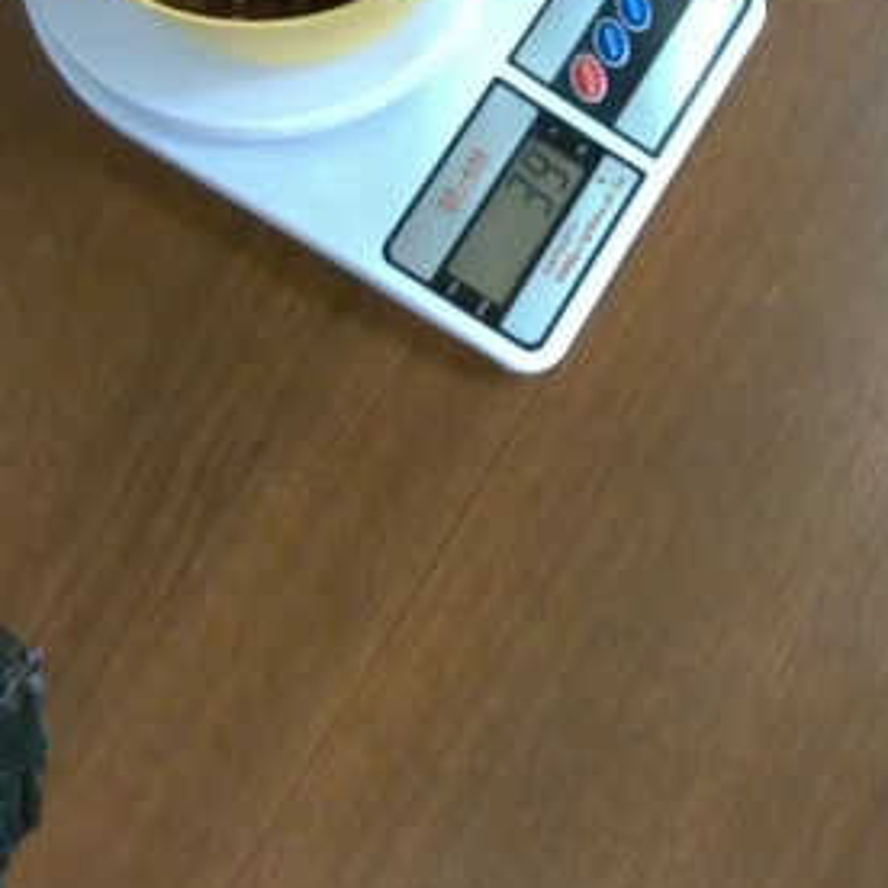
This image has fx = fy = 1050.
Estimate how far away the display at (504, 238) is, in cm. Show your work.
Physical size: about 5.0 cm
Edges: (473, 288), (560, 153)
Size in the image = sqrt((560 - 473)^2 + (288 - 153)^2) = 161 px
Distance from the camera = focal length * physical size / size in the image = 1050 * 5.0 / 161 = 32.6 cm
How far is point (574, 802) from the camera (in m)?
0.304
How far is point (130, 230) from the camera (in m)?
0.329
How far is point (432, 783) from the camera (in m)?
0.302
